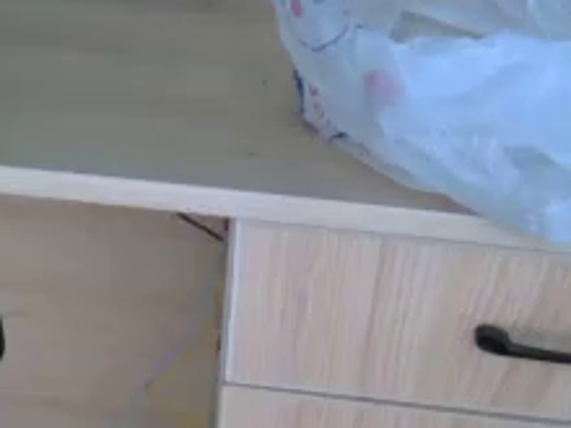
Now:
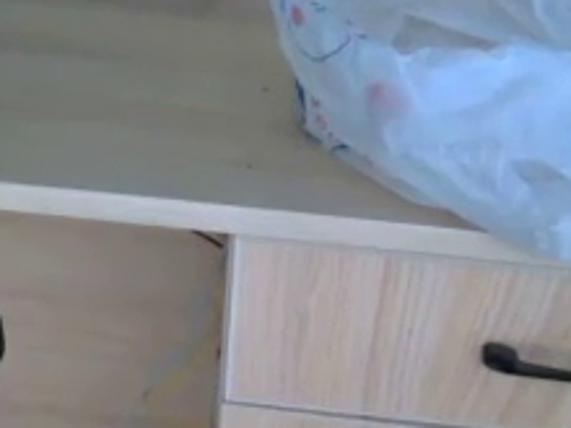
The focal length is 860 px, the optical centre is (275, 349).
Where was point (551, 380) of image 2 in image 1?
[542, 361]
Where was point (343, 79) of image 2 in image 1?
[341, 67]
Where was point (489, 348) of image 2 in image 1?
[481, 330]
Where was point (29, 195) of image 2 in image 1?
[37, 180]
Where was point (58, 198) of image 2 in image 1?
[65, 182]
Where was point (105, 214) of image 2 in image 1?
[110, 198]
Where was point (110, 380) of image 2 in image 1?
[111, 372]
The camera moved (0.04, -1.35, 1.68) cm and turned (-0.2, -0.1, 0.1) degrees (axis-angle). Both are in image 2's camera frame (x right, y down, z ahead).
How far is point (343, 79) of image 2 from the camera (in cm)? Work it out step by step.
In image 1: (341, 67)
Lens distortion: small
With the camera's turn undone = (341, 67) rotated by (0.2, 0.1, -0.1) degrees = (342, 64)
Shift in y = 64 − 79 = -15 px
Pixels from centre = 64 − 349 = -285 px
Depth = (focal length × move down − pixels from centre × move ahead) ÷ shift = (860 × (-1.35) − (-285) × 1.68) ÷ (-15) = (-1161 − (-478.8)) ÷ (-15) = -682.2 ÷ (-15) = 45.5 cm
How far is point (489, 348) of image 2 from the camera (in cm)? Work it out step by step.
In image 1: (481, 330)
Lens distortion: small
With the camera's turn undone = (481, 330) rotated by (0.2, 0.1, -0.1) degrees = (483, 327)
Shift in y = 327 − 348 = -21 px
Pixels from centre = 327 − 349 = -22 px
Depth = (focal length × move down − pixels from centre × move ahead) ÷ shift = (860 × (-1.35) − (-22) × 1.68) ÷ (-21) = (-1161 − (-36.96)) ÷ (-21) = -1124.04 ÷ (-21) = 53.5 cm
